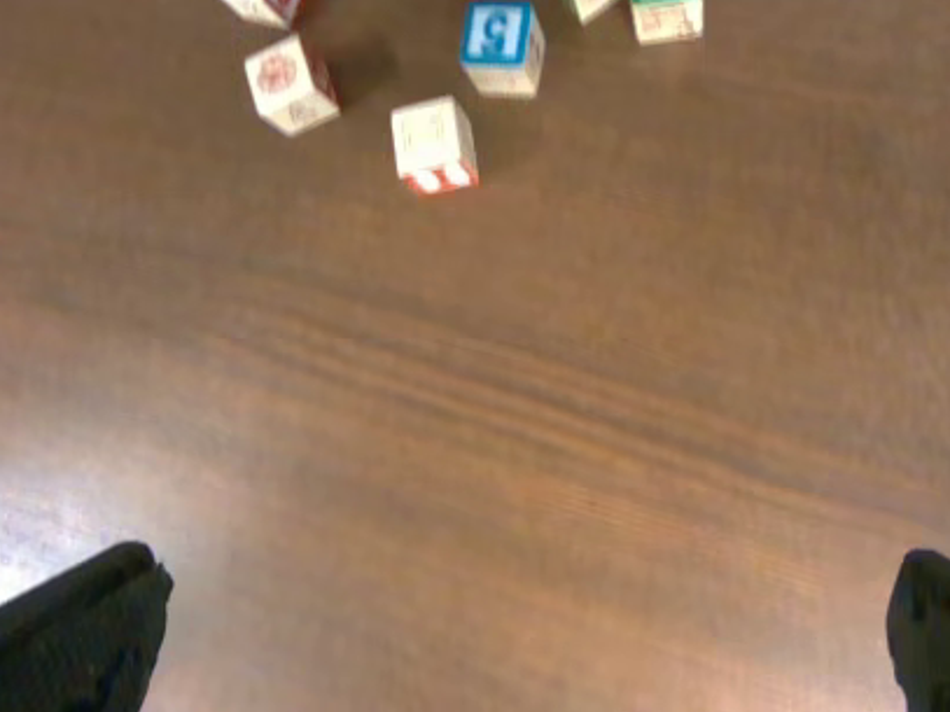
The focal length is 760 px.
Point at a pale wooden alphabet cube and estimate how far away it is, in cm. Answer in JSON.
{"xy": [292, 92], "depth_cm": 35.8}
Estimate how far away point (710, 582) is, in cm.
31.2
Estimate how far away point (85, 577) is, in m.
0.08
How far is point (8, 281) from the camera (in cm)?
41.4
